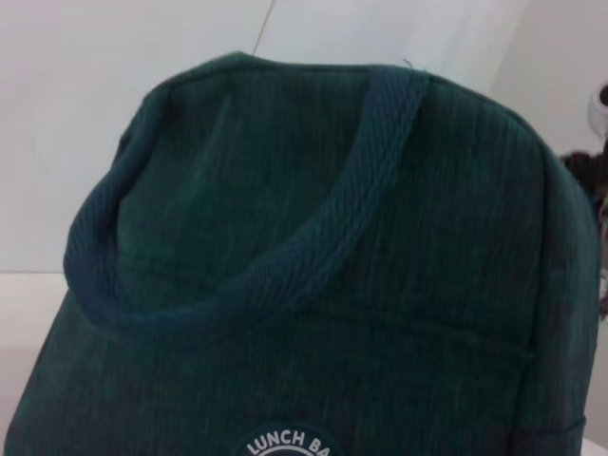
Prompt: Which is farther away in this picture, the point at x=573, y=17 or the point at x=228, y=51?
Response: The point at x=573, y=17 is the farther one.

Prompt: Find the difference in distance from the camera, the point at x=562, y=71 versus the point at x=156, y=28.
Response: Approximately 107 cm.

Prompt: Give me the range from the camera to the point at x=526, y=81.
Response: I'd estimate 161 cm.

Prompt: Does the point at x=84, y=196 appear closer to the camera than the point at x=461, y=66 in this picture? Reply YES or NO.
Response: YES.

